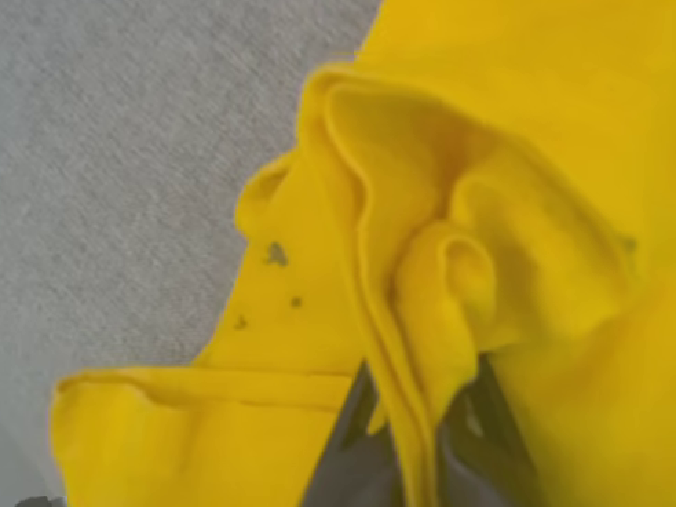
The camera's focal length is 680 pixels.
From where the picture was taken, the point at column 28, row 251 is about 17.7 centimeters away.
The distance from the camera to the point at column 116, row 3 comes out to 15.9 centimeters.
In this image, the depth of the point at column 72, row 274 is roughly 16.9 centimeters.
The image puts the point at column 75, row 303 at a depth of 16.9 centimeters.
